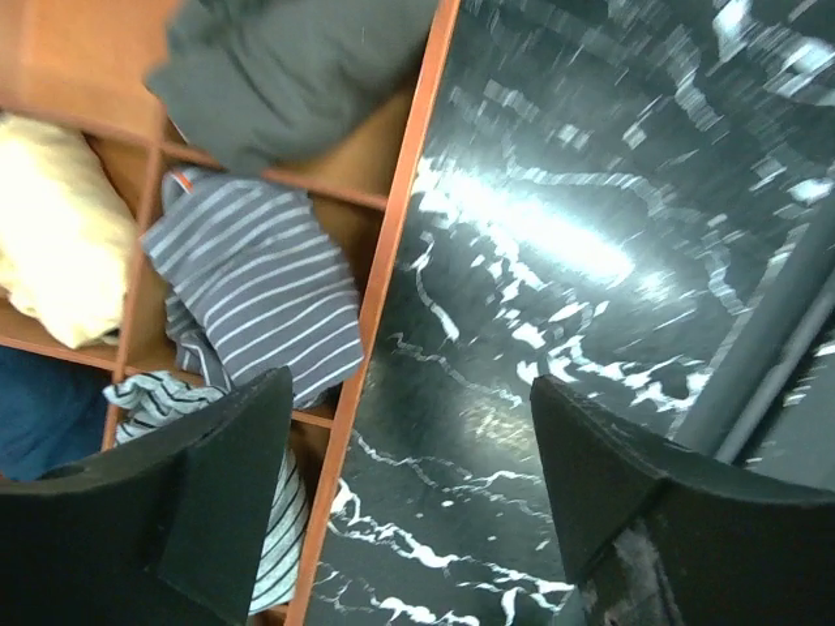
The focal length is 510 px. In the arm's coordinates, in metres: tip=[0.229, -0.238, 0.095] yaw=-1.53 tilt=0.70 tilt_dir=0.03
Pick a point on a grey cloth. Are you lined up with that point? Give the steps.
Grey cloth: at (265, 81)
Going straight down, the gripper lands at: (413, 328)
Offset right in the image ≈ -0.048 m
Offset up in the image ≈ 0.092 m
Image right, in the arm's axes = (cos(yaw), sin(yaw)) = (cos(-1.53), sin(-1.53)) = (0.041, -0.999)
Image up, in the arm's axes = (-sin(yaw), cos(yaw)) = (0.999, 0.041)
Move = offset right · image right + offset up · image up = -0.048 · (0.041, -0.999) + 0.092 · (0.999, 0.041) = (0.090, 0.052) m
Goal = tip + move = (0.229, -0.238) + (0.090, 0.052) = (0.319, -0.186) m
Distance to move = √(0.090² + 0.052²) = 0.104 m
Lined up (within 0.02 m)? 0.104 ≥ 0.02, so no
